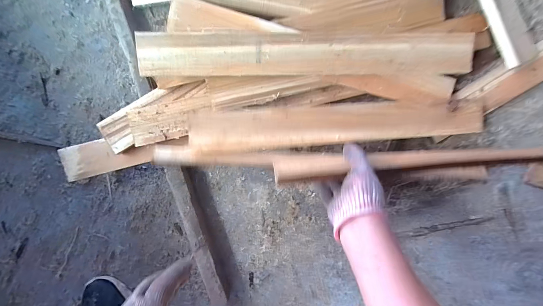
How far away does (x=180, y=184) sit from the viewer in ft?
1.627

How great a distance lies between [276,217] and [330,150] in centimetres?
17.7

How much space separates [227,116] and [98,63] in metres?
0.319

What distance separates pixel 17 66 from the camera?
1.673 feet

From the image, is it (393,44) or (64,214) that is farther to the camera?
(64,214)

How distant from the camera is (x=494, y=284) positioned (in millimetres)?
525

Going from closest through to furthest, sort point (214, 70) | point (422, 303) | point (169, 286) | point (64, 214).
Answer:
1. point (422, 303)
2. point (169, 286)
3. point (214, 70)
4. point (64, 214)

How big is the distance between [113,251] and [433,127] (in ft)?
2.277

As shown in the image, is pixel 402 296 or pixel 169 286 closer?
pixel 402 296

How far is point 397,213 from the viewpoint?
51.0cm

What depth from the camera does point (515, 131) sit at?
0.474 m

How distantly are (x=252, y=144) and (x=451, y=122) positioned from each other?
351 mm

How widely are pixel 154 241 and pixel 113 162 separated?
0.638ft

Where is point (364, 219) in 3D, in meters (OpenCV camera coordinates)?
(0.117, 0.083, 0.317)

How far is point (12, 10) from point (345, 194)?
2.318 feet

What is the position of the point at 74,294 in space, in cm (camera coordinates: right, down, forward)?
(-44.3, 31.9, 57.2)

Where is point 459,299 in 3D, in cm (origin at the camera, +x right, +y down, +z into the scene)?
(39.2, 30.6, 52.9)

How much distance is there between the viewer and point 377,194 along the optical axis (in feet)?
1.120

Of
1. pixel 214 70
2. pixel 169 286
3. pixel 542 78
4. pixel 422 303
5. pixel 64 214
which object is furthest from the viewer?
pixel 64 214

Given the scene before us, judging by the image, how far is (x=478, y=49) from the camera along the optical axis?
463 mm

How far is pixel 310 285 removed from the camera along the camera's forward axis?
54.9 cm

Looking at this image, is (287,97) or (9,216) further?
(9,216)

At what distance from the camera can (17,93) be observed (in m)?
0.520
